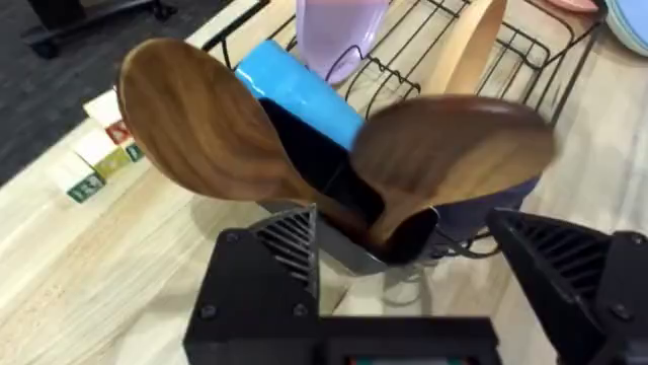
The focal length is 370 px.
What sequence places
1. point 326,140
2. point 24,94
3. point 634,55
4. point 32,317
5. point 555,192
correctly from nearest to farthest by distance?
point 326,140, point 32,317, point 555,192, point 634,55, point 24,94

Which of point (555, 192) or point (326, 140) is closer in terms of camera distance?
point (326, 140)

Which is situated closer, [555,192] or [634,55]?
[555,192]

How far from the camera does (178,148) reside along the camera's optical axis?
0.16m

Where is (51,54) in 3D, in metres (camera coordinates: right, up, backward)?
(-1.020, 0.498, -1.392)

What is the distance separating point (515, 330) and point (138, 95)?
0.38 meters

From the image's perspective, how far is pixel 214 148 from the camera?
0.597 ft

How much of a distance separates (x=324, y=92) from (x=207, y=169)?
0.606 ft

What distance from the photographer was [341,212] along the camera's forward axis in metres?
0.26

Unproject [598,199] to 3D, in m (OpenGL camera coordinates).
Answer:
(0.331, -0.015, -0.439)

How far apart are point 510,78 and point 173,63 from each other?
0.47 metres

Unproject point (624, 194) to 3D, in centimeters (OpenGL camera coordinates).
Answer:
(36.9, -1.0, -44.8)

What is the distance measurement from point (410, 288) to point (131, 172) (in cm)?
30.0

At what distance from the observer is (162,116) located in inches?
6.40

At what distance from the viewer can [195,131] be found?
0.577ft

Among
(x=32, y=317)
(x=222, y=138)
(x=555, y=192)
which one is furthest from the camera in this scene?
(x=555, y=192)

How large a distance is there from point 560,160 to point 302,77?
34.1 centimetres

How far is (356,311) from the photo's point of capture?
345mm

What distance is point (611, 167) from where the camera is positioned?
46.2 cm

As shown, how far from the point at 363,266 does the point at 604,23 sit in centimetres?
61.2

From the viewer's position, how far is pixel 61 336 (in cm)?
30.3

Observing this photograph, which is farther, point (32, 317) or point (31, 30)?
point (31, 30)

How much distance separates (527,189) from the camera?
234 mm
